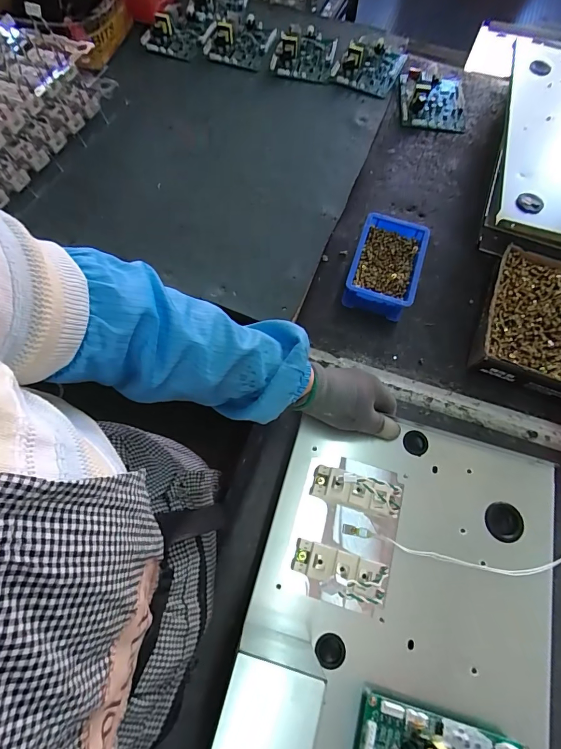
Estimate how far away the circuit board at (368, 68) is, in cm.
83.5
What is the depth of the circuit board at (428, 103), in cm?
79.1
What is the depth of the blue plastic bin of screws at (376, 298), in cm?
61.3
